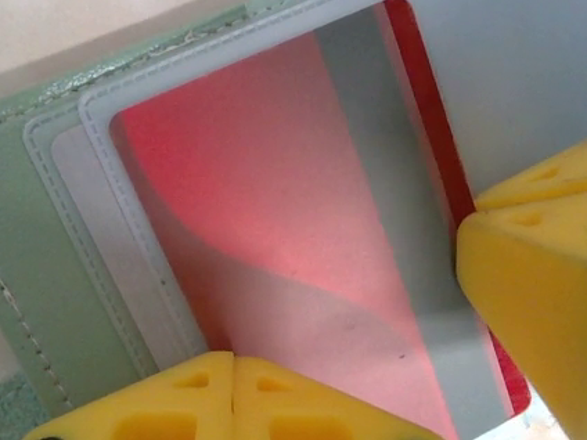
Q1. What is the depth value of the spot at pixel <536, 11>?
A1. 11.4 cm.

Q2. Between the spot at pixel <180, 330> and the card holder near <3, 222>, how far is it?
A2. 3.3 cm.

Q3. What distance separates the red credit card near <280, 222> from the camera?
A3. 9.3 cm.

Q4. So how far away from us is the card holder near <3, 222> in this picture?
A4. 7.9 cm.

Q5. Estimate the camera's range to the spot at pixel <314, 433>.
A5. 7.5 cm.

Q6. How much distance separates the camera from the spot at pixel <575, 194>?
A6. 9.0 cm.

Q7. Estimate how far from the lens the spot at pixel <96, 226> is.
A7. 8.3 cm.

